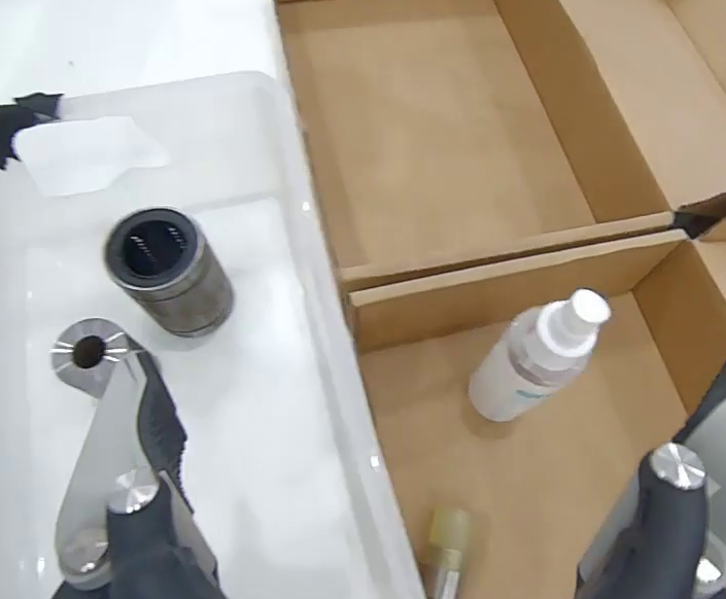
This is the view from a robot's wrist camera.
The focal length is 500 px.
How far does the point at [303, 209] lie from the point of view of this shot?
The point at [303, 209] sits about 250 mm away.
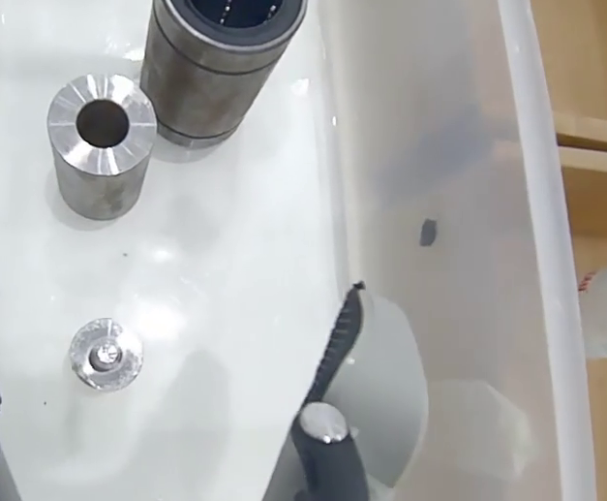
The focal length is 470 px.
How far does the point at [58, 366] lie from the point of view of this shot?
The point at [58, 366] sits about 173 mm away.
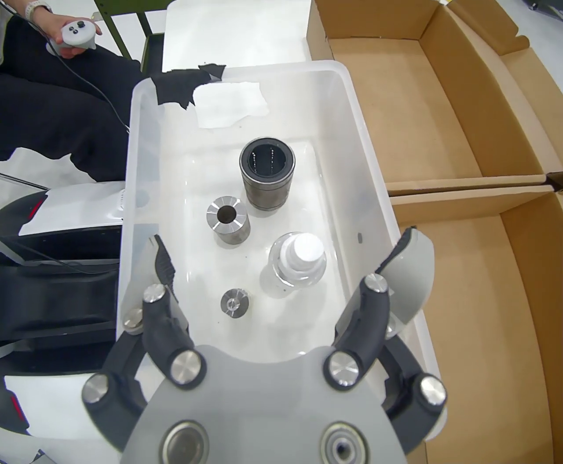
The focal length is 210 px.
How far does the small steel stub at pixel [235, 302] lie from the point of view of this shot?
The small steel stub at pixel [235, 302] sits about 181 mm away.
